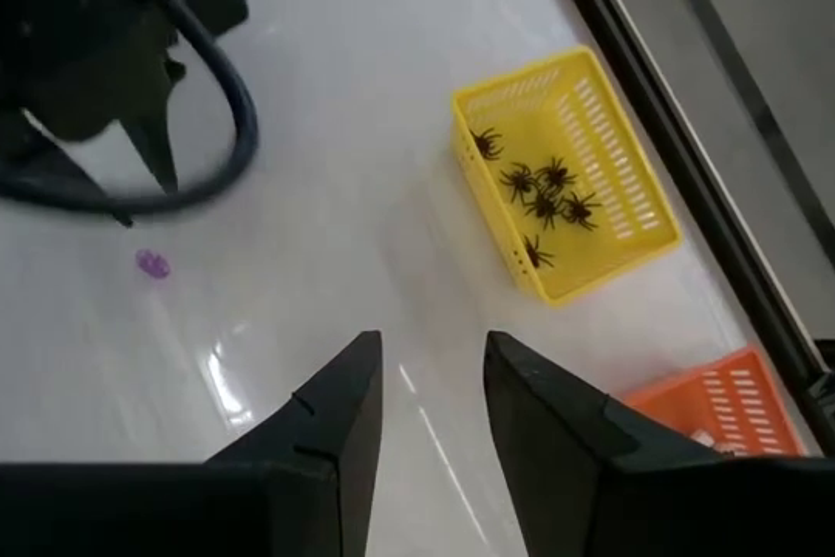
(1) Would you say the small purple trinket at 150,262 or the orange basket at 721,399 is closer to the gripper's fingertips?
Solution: the small purple trinket
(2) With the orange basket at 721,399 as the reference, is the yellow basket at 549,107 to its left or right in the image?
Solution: left
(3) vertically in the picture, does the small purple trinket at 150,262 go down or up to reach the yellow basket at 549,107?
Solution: up
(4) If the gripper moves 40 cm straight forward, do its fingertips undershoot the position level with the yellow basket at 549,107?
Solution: nope
